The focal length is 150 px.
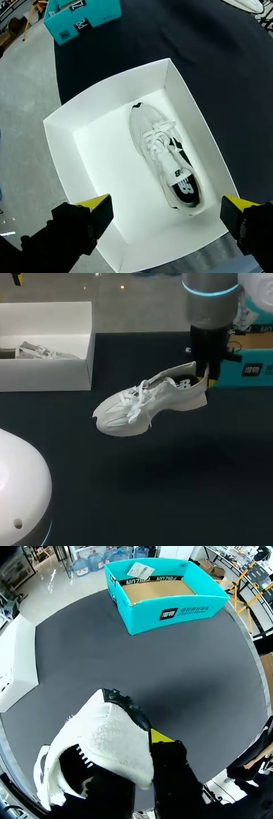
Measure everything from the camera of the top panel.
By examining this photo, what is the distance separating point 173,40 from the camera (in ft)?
1.46

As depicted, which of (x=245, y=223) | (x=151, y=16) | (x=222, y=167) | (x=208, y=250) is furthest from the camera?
(x=151, y=16)

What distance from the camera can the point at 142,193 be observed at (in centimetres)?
38.5

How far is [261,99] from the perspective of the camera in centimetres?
38.2

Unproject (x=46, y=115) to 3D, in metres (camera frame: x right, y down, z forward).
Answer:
(-0.919, -0.210, 1.339)

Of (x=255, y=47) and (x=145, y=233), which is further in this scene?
(x=255, y=47)

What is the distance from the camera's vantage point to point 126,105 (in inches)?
16.72

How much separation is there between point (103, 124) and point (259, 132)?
47.9cm

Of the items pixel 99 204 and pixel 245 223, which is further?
pixel 99 204

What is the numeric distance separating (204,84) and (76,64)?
0.44 meters

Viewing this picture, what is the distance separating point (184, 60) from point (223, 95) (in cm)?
16.6

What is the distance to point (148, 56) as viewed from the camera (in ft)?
1.46

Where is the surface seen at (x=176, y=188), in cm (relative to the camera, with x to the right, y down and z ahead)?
(9.3, 12.5, 34.3)

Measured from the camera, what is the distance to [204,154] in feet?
1.08

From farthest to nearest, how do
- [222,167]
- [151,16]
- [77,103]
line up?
[151,16], [77,103], [222,167]

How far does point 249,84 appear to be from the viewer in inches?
15.52

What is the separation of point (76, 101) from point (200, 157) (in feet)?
1.07

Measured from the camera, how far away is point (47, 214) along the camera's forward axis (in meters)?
1.21

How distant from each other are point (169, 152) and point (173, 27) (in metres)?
0.47

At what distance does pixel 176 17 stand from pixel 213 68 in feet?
0.93

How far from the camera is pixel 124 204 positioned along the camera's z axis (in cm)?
38.5

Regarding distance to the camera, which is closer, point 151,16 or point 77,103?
point 77,103

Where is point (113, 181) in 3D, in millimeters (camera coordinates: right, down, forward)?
(-64, 120, 397)
